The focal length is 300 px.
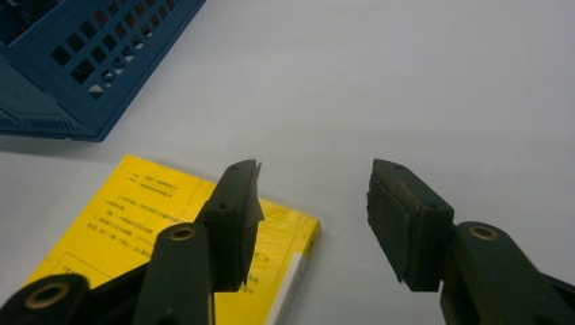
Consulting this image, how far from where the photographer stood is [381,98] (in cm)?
21.3

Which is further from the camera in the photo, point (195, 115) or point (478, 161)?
point (195, 115)

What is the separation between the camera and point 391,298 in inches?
5.50

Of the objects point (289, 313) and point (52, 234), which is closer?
point (289, 313)

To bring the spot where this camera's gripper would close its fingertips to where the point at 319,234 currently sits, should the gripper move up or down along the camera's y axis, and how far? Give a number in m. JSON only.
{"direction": "down", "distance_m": 0.033}

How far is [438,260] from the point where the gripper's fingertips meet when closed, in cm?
5.3

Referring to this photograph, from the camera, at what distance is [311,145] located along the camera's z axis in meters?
0.203

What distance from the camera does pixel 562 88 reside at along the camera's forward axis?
183 mm

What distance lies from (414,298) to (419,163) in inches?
3.04

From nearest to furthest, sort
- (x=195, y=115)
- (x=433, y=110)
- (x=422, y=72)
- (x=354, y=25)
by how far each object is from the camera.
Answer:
1. (x=433, y=110)
2. (x=422, y=72)
3. (x=195, y=115)
4. (x=354, y=25)

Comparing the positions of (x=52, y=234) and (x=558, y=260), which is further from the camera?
(x=52, y=234)

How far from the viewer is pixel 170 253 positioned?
61 mm

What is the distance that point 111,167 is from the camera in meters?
0.237

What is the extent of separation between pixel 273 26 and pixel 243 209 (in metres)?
0.272

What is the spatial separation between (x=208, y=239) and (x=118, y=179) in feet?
0.526

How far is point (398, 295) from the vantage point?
5.50 inches

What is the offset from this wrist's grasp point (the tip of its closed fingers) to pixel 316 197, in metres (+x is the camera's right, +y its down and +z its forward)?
(0.009, 0.014, 0.067)

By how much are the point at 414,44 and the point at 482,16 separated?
2.36 inches

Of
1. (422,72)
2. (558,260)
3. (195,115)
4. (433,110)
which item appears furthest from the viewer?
(195,115)

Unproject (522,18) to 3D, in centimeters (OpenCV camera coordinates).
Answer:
(18.3, -11.2, 22.7)

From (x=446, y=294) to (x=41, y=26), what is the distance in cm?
28.6

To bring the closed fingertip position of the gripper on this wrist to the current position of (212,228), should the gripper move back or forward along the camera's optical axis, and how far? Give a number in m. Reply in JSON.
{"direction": "back", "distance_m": 0.041}

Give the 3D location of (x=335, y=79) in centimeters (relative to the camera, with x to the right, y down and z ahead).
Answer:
(3.9, -6.7, 23.5)

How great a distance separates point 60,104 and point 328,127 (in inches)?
8.15

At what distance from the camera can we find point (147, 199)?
0.598 feet

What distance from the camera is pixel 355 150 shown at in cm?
19.2

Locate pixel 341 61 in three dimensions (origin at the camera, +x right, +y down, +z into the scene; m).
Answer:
(0.045, -0.085, 0.246)
